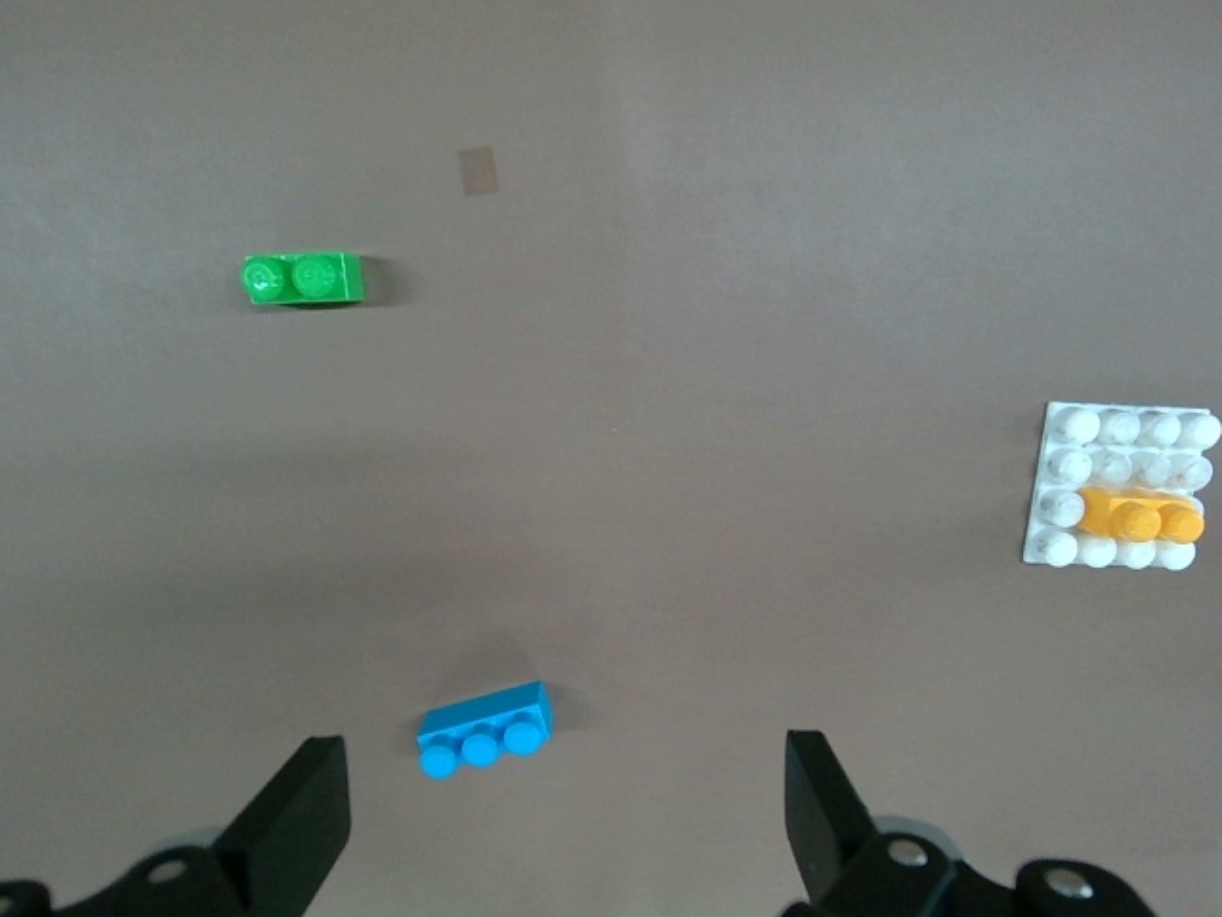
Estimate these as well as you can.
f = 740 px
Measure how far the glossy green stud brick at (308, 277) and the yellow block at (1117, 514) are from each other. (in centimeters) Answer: 58.1 centimeters
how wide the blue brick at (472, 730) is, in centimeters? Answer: 5.3 centimeters
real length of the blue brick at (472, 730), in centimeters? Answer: 9.8 centimeters
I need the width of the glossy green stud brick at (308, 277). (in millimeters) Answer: 32 millimeters
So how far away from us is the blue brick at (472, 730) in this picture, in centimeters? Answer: 54.5 centimeters
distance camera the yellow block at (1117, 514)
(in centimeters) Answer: 53.0 centimeters
